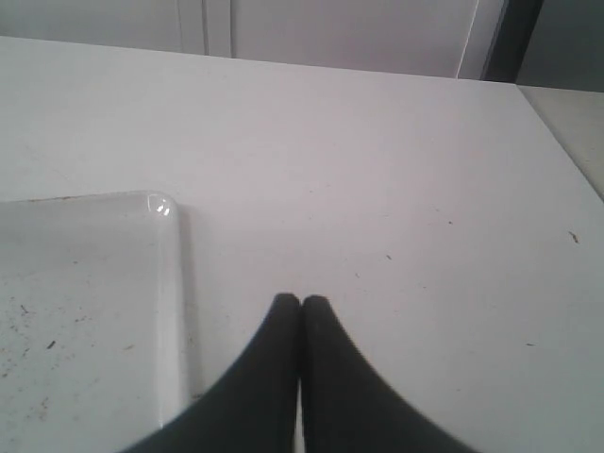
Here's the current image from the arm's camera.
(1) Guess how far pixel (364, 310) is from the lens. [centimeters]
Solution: 32.7 centimeters
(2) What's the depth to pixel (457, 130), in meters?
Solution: 0.562 meters
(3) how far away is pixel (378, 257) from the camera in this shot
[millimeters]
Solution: 371 millimeters
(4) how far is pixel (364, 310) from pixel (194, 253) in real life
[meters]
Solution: 0.137 meters
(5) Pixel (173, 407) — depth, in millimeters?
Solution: 259 millimeters
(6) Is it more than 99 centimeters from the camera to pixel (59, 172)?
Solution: no
